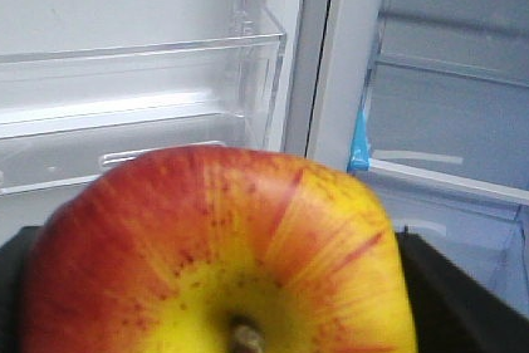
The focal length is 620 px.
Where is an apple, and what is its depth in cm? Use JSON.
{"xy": [215, 295], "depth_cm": 8.7}
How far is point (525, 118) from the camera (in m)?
1.072
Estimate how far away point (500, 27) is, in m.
1.048
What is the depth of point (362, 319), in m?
0.089
